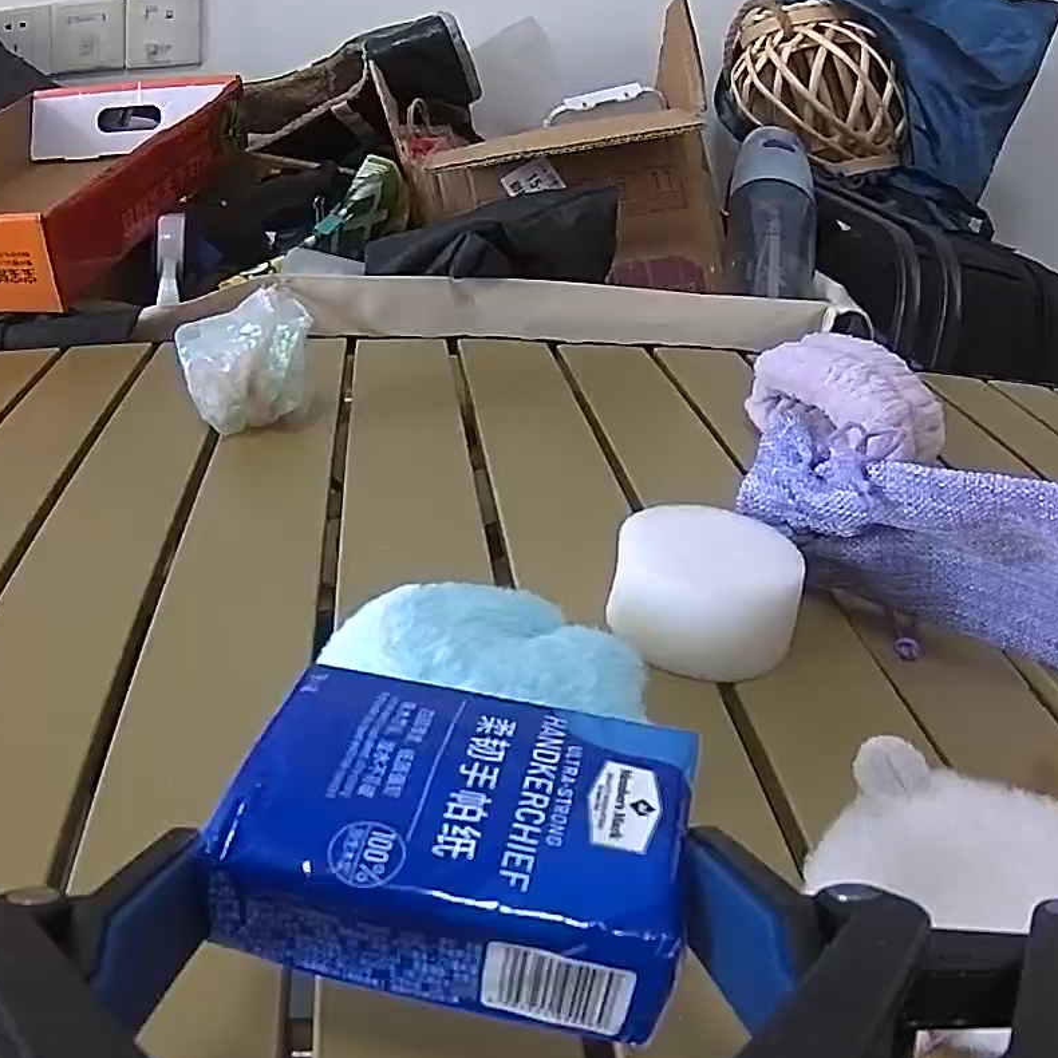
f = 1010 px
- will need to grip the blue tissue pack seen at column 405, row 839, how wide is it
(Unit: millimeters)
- Probably around 67 millimeters.
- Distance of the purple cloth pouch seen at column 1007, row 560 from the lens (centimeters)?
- Estimated at 29 centimeters.
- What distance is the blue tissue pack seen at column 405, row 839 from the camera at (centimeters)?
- Approximately 14 centimeters.
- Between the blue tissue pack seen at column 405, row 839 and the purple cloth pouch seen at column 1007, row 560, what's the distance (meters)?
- Around 0.24 meters, point to point.
